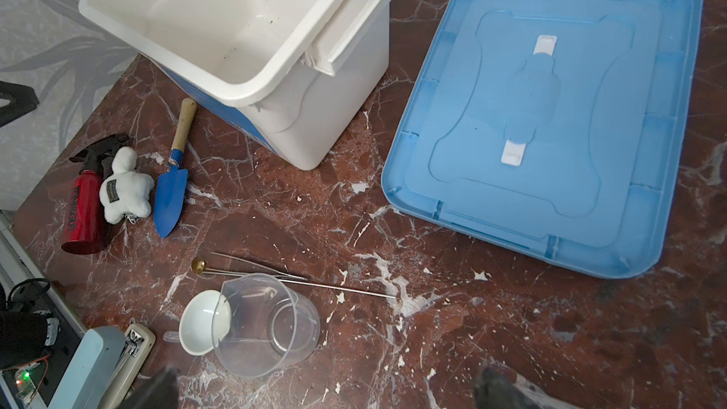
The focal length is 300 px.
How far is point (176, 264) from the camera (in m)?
0.402
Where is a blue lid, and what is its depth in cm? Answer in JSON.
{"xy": [537, 146], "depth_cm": 31.3}
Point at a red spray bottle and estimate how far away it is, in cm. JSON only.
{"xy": [85, 228], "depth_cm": 41.9}
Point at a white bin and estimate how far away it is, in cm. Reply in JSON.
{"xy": [261, 25], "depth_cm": 51.1}
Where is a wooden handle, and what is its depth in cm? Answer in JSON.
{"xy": [188, 105], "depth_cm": 47.2}
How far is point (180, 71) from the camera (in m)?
0.255
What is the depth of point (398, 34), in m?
0.422
